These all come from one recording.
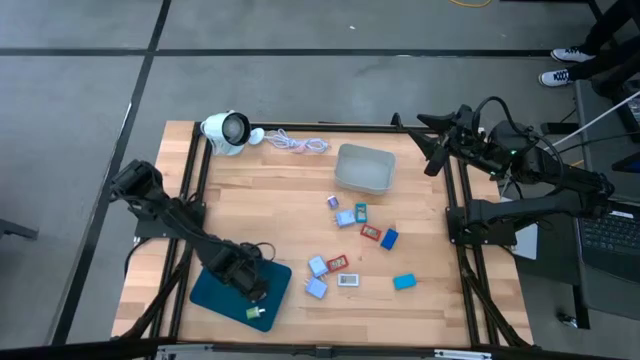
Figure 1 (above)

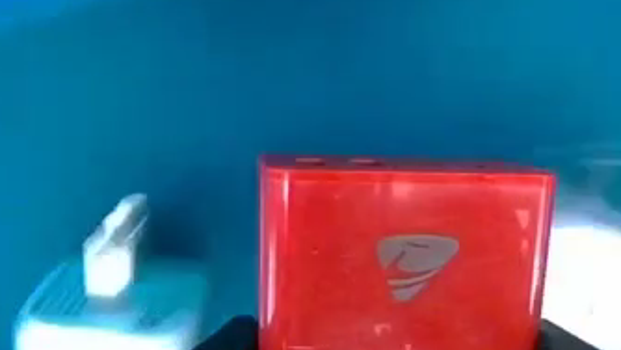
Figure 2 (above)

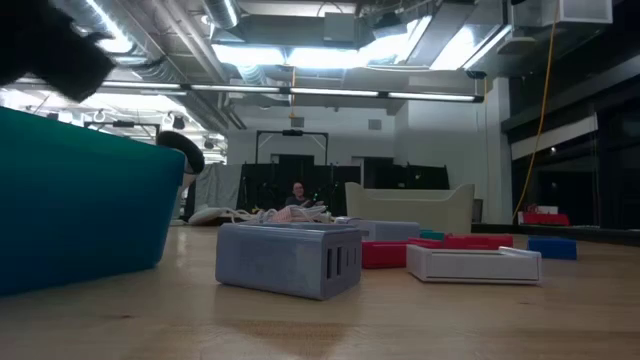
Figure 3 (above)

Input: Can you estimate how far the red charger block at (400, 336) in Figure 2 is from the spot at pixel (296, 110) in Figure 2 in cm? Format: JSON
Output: {"answer_cm": 6.3}
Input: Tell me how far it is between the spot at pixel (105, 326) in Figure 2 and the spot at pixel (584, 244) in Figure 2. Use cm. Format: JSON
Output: {"answer_cm": 11.6}
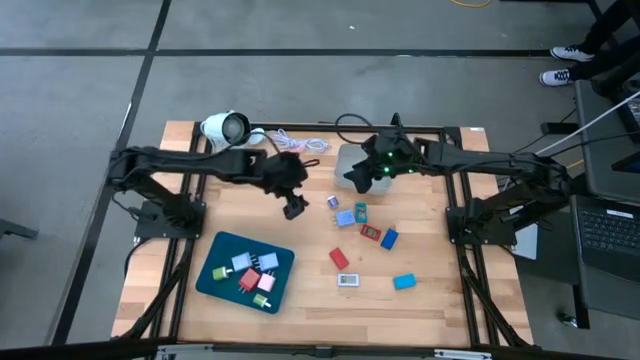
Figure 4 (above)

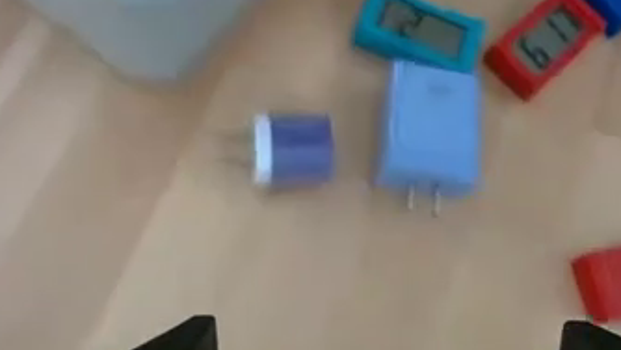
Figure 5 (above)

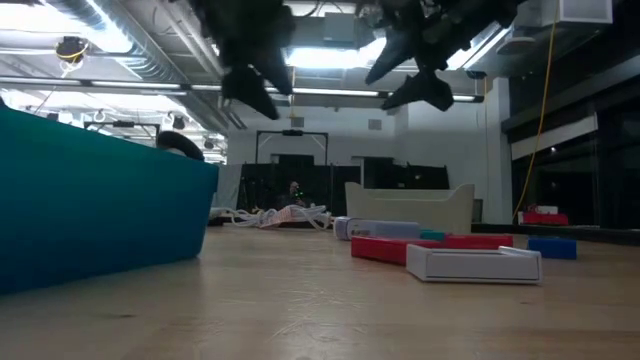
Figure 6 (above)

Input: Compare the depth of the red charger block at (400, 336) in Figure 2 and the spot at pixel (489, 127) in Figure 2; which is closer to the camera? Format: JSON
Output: {"answer": "red charger block at (400, 336) in Figure 2"}
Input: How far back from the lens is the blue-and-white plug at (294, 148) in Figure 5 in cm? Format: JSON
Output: {"answer_cm": 26.4}
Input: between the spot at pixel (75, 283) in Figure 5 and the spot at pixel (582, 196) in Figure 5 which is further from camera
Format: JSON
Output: {"answer": "spot at pixel (582, 196) in Figure 5"}
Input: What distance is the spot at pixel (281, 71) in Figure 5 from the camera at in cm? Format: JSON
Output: {"answer_cm": 31.1}
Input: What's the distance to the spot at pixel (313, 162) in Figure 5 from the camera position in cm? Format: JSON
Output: {"answer_cm": 26.6}
